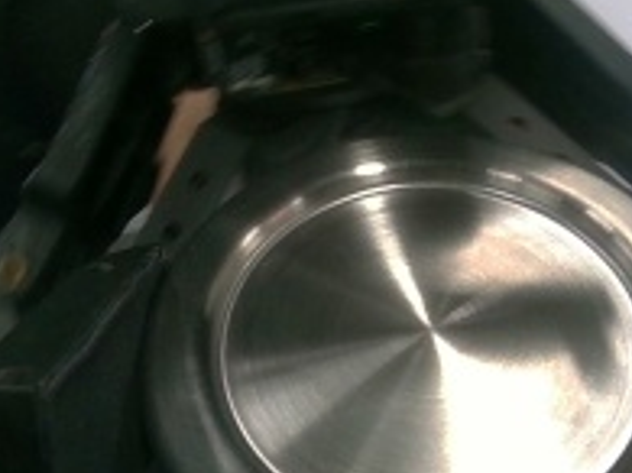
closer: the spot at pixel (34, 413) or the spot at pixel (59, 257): The spot at pixel (34, 413)
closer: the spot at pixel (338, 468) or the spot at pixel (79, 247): The spot at pixel (338, 468)
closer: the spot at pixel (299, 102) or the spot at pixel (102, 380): The spot at pixel (102, 380)
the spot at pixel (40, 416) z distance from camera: 6 cm
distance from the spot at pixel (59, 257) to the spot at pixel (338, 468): 8 cm
